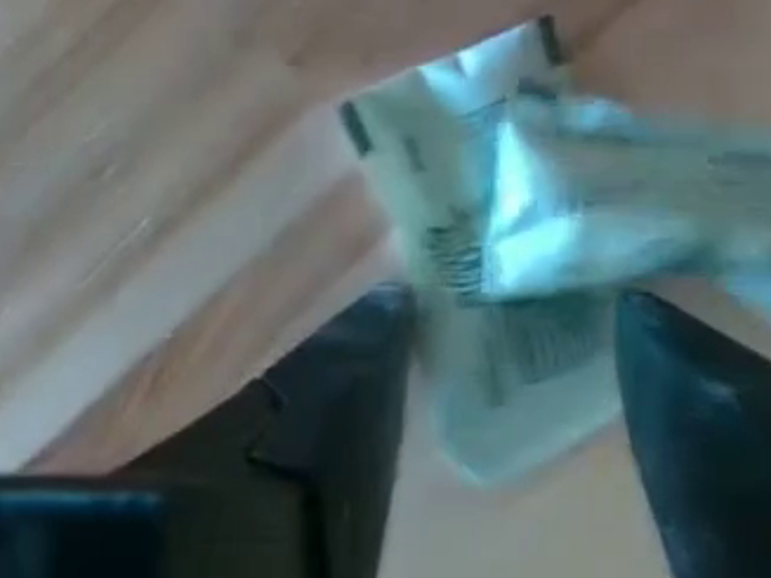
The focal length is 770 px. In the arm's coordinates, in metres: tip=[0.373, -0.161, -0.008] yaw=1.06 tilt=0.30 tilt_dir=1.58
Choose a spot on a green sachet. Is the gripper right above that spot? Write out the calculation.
Green sachet: pixel (501, 390)
Going straight down, the gripper lands at: (519, 329)
Error right in the picture ≈ -0.006 m
Error up in the picture ≈ -0.004 m
Picture right, in the arm's axes = (cos(yaw), sin(yaw)) = (cos(1.06), sin(1.06)) = (0.489, 0.872)
Picture up, in the arm's axes = (-sin(yaw), cos(yaw)) = (-0.872, 0.489)
Move = error right × picture right + error up × picture up = -0.006 × (0.489, 0.872) + (-0.004) × (-0.872, 0.489) = (0.001, -0.007) m
New position = tip + move = (0.373, -0.161) + (0.001, -0.007) = (0.374, -0.168) m
Distance to move = √(0.001² + (-0.007)²) = 0.007 m
Lined up (within 0.02 m)? 0.007 < 0.02, so yes
